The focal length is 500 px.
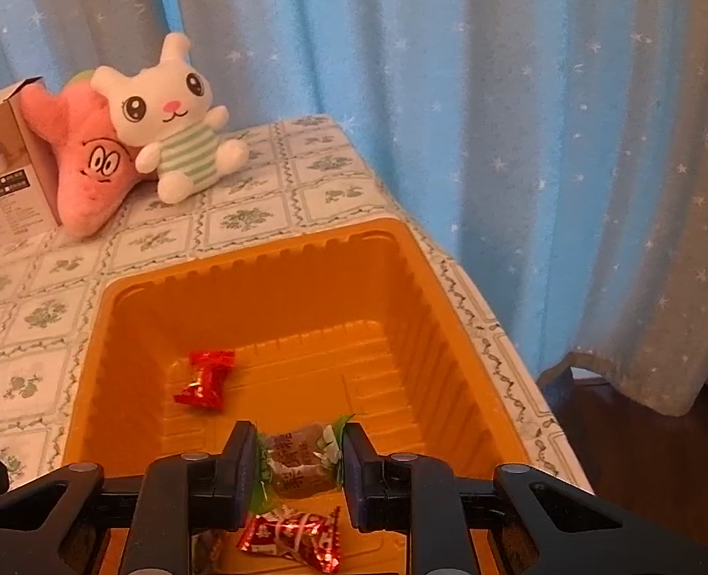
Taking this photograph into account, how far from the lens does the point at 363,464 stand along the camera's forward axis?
0.10 meters

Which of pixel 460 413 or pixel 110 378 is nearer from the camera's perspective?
pixel 460 413

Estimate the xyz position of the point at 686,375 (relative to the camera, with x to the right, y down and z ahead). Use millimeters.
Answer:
(782, 189, 998)

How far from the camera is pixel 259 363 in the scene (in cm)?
35.0

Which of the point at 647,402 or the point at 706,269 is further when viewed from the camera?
the point at 647,402

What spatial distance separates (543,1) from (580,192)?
0.37 m

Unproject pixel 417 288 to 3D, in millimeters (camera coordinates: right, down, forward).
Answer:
(37, 0, 301)

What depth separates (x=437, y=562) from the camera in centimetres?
6.2

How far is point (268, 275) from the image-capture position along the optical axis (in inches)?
13.75

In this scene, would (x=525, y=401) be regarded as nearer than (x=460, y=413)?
No

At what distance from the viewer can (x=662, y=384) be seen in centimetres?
105.6

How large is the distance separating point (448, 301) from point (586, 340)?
3.293 feet

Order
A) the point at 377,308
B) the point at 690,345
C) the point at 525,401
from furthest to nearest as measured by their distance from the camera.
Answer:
the point at 690,345
the point at 377,308
the point at 525,401

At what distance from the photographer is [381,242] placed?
352 mm

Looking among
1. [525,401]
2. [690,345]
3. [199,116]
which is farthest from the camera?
[690,345]

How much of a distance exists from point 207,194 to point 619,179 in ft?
2.44

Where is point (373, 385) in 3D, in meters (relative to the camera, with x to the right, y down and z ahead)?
(0.013, 0.063, 0.326)

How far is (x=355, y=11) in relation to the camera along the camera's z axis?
0.70 metres

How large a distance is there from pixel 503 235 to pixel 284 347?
2.103 ft

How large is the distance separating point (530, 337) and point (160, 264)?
820 millimetres

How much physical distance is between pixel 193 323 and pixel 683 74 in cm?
88.1

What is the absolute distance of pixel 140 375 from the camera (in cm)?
31.3

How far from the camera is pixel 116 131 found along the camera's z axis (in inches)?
21.18
